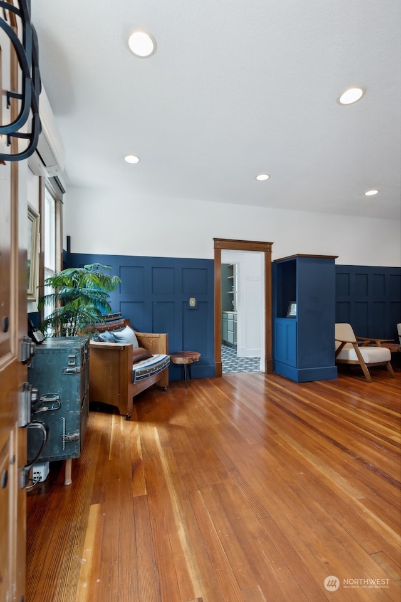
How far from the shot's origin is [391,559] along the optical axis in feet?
3.86

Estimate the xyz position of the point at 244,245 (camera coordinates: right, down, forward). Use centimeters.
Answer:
(72, -91, 426)

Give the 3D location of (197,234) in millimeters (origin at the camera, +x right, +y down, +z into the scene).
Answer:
(-54, -1046, 4086)

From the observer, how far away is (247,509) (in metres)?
1.46

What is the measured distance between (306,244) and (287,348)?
1887 millimetres

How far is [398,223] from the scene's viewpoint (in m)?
5.14

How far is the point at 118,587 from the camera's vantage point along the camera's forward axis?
3.47 feet

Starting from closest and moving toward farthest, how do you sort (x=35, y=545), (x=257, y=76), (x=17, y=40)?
(x=17, y=40)
(x=35, y=545)
(x=257, y=76)

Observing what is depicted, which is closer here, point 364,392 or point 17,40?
point 17,40

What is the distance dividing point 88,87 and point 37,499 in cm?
273

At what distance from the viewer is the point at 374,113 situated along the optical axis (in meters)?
2.12

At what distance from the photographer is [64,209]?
3545 mm

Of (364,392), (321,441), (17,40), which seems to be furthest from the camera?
(364,392)

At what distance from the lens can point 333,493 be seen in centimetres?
158

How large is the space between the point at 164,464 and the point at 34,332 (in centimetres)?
127

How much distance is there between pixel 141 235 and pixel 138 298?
94cm

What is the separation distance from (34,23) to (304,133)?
2.09 metres

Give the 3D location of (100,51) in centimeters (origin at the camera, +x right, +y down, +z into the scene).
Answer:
(-61, -153, 160)

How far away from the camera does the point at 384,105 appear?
2.03 m

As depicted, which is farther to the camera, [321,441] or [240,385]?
[240,385]

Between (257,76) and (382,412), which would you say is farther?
(382,412)

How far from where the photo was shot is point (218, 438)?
2.23 metres

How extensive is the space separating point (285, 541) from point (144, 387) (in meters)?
1.95
